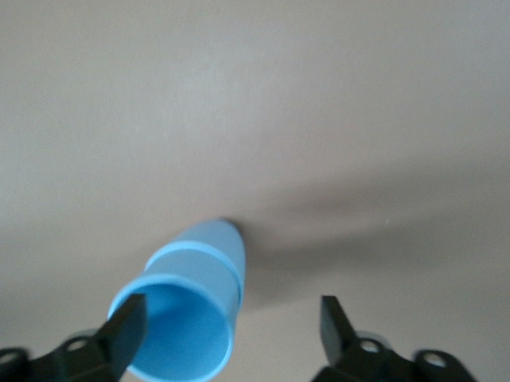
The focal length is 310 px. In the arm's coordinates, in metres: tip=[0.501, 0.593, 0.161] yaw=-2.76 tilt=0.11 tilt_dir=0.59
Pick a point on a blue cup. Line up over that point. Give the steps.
Blue cup: at (192, 280)
Where the gripper would land: (262, 226)
Gap right in the picture ≈ -0.027 m
Gap up in the picture ≈ 0.009 m, after correcting for the viewing angle (in raw pixels, the point is below the landing spot)
Picture right, in the arm's axes = (cos(yaw), sin(yaw)) = (cos(-2.76), sin(-2.76)) = (-0.928, -0.372)
Picture up, in the arm's axes = (-sin(yaw), cos(yaw)) = (0.372, -0.928)
Move = gap right × picture right + gap up × picture up = -0.027 × (-0.928, -0.372) + 0.009 × (0.372, -0.928) = (0.028, 0.002) m
Goal = tip + move = (0.501, 0.593) + (0.028, 0.002) = (0.529, 0.595) m
Distance to move = √(0.028² + 0.002²) = 0.028 m
Already lined up (within 0.02 m)? 0.028 ≥ 0.02, so no
